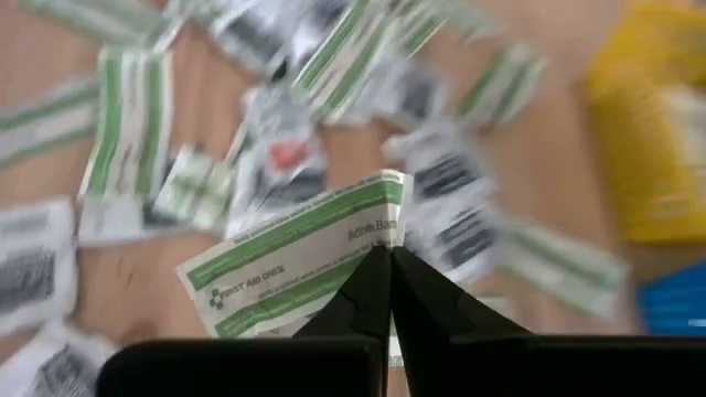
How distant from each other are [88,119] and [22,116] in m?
0.030

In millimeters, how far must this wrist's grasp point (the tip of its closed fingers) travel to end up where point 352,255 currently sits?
13

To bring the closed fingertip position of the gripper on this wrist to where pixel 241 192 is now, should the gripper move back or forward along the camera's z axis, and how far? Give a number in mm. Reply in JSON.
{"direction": "forward", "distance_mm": 72}

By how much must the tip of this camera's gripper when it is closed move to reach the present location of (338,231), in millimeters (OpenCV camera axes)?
(-17, -8, 4)

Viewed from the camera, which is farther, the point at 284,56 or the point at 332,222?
the point at 284,56

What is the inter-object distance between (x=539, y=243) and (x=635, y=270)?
0.064 metres

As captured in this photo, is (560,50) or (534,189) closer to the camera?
(534,189)

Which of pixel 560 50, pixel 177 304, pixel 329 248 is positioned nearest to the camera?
pixel 329 248

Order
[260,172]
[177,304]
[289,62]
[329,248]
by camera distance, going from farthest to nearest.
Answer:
[289,62], [260,172], [177,304], [329,248]

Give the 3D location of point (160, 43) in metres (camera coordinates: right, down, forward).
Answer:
(-0.116, -0.090, 0.206)

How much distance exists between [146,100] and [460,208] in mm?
181

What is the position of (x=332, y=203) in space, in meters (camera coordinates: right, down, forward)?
(-0.009, 0.002, 0.114)

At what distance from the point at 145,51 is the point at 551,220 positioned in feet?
0.840

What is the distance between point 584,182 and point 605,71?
0.075m

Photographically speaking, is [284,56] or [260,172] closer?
[260,172]

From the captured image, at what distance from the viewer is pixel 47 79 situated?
187 mm

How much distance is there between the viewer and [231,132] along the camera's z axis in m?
0.194

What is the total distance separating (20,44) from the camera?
0.191 metres

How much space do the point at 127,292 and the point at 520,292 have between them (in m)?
0.194

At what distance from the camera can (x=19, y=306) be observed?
149mm

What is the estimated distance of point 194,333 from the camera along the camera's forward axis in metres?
0.157

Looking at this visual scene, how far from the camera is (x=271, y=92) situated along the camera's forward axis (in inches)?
8.06

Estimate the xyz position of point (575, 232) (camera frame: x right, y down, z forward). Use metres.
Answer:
(0.128, 0.020, 0.211)

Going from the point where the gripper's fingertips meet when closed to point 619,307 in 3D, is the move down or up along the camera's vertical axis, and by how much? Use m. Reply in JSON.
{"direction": "down", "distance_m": 0.043}

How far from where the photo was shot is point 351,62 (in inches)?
8.65

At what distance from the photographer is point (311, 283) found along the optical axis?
11.3 cm

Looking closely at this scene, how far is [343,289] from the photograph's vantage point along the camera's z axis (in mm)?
75
